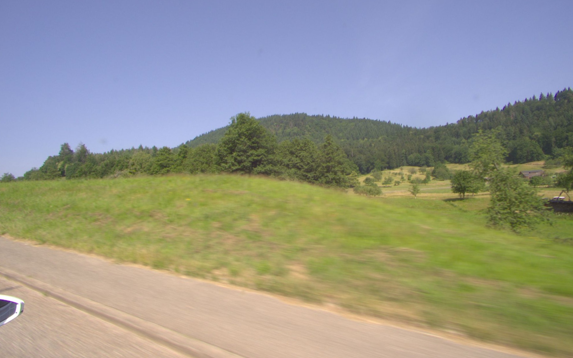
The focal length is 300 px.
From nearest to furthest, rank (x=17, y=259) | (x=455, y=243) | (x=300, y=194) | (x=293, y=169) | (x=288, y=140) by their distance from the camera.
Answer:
(x=455, y=243), (x=17, y=259), (x=300, y=194), (x=293, y=169), (x=288, y=140)

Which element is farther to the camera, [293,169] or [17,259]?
[293,169]

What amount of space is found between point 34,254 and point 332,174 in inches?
2126

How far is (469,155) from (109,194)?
40469 millimetres

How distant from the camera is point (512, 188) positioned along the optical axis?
35.1 m

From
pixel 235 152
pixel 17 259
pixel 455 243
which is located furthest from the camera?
pixel 235 152

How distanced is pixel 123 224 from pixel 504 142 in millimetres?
42833

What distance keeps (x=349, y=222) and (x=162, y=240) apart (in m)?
3.81

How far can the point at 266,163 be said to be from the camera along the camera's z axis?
169 feet

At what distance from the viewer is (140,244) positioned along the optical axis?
6.07 m

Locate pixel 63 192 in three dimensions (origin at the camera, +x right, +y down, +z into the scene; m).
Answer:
(-9.29, 0.55, 12.39)

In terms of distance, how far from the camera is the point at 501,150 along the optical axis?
116 ft

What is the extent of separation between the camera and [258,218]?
6.64m

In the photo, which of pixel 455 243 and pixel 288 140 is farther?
pixel 288 140

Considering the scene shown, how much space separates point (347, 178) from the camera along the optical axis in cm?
5807

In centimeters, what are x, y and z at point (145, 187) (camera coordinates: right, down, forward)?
(-523, 30, 1099)

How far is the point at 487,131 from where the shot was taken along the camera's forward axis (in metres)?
36.4

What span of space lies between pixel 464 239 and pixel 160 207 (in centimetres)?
730

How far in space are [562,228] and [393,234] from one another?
173 ft

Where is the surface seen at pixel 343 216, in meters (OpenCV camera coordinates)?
(1.26, 0.80, 6.53)

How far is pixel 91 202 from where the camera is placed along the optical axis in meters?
9.98

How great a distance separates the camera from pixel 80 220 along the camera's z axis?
834 centimetres

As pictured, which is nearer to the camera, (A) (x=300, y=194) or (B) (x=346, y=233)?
(B) (x=346, y=233)
